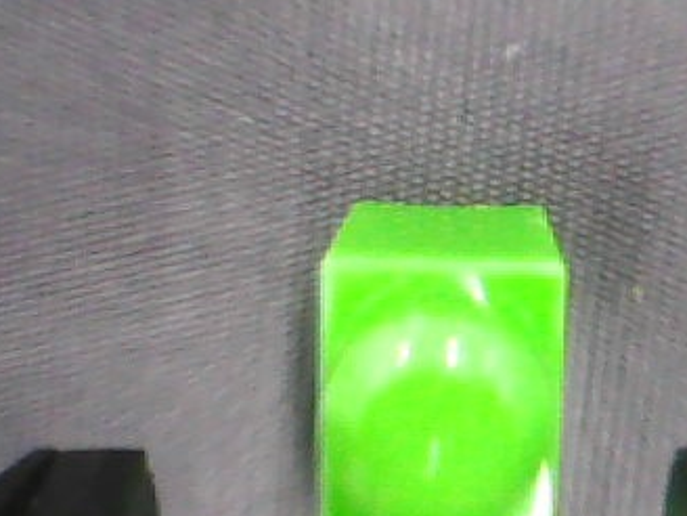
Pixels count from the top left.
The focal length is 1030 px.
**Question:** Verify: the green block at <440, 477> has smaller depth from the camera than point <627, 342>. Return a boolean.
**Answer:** True

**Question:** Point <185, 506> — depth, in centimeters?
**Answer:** It's roughly 17.7 cm from the lens.

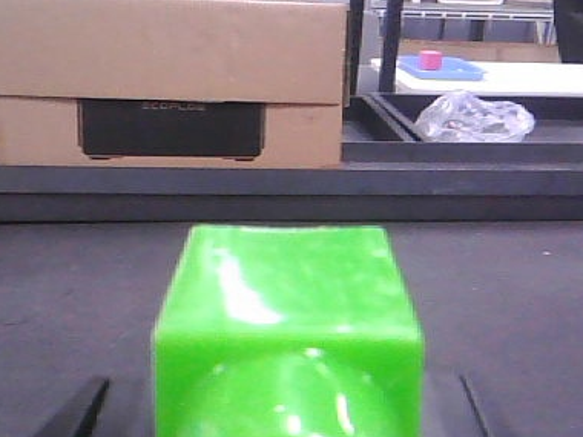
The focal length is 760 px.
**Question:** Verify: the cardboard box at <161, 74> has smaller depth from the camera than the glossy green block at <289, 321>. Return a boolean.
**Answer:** False

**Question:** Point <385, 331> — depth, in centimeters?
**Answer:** It's roughly 9.0 cm from the lens.

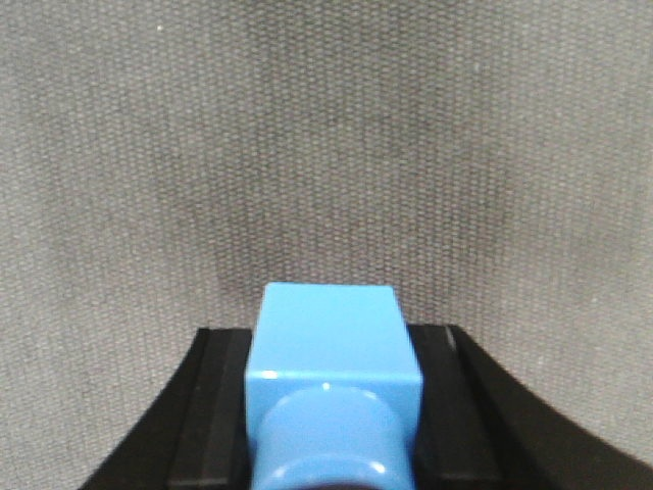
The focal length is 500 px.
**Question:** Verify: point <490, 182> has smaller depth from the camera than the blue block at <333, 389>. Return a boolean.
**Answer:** False

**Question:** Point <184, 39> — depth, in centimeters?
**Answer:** It's roughly 14.0 cm from the lens.

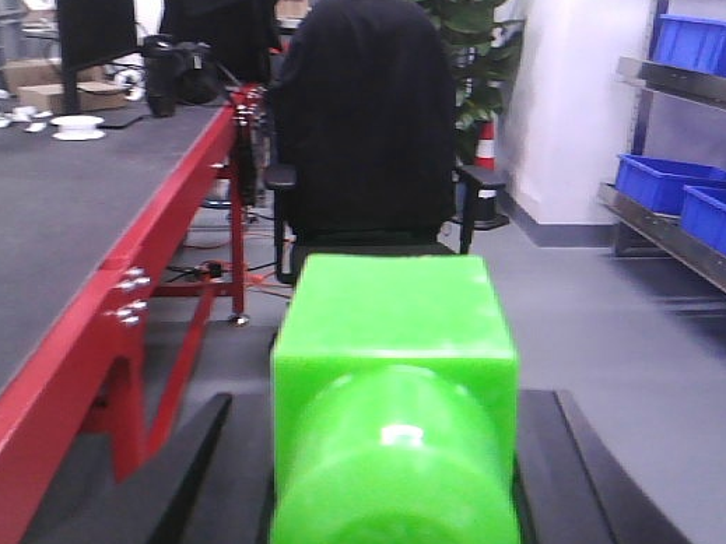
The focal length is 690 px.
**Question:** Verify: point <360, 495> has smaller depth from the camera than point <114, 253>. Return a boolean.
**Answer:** True

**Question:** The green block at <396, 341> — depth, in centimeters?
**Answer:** It's roughly 9.0 cm from the lens.

